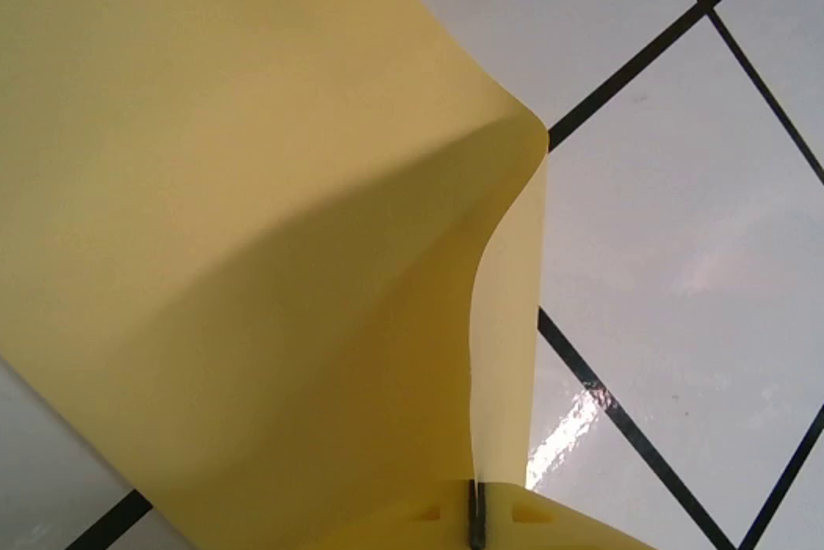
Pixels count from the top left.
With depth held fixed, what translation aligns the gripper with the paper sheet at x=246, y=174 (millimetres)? left 41; up 42
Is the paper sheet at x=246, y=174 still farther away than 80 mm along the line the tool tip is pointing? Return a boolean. False
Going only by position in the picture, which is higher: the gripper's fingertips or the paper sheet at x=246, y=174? The paper sheet at x=246, y=174
